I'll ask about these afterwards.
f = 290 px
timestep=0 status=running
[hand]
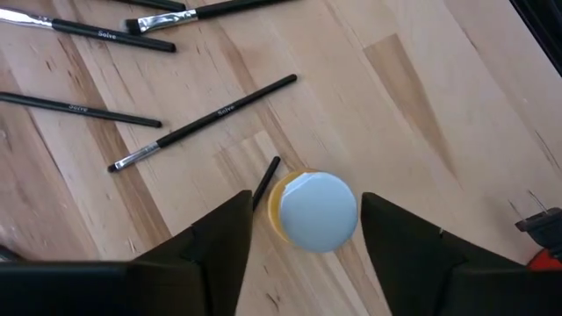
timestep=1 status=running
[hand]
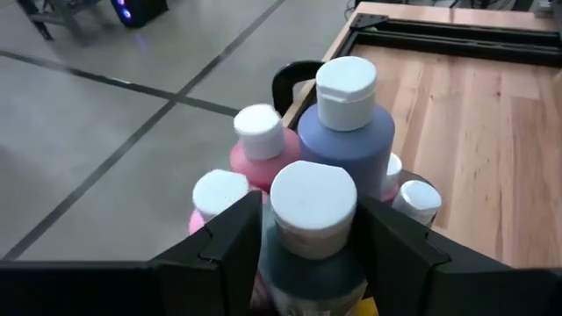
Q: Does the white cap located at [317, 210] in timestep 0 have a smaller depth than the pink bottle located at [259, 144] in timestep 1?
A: Yes.
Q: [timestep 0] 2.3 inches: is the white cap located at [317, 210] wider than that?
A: No.
